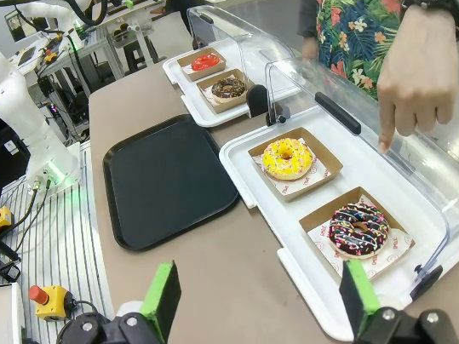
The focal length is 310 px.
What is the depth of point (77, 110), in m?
2.397
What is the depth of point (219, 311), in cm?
42.8
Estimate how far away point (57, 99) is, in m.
2.075
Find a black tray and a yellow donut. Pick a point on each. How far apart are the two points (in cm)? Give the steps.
Black tray: at (166, 179), depth ≈ 63.8 cm
Yellow donut: at (286, 157), depth ≈ 58.5 cm
Difference across the image ≈ 25.1 cm
Depth difference = 63.8 - 58.5 = 5.3 cm
Distance = sqrt(difference across the image^2 + depth difference^2) = sqrt(25.1^2 + 5.3^2) = 25.7 cm
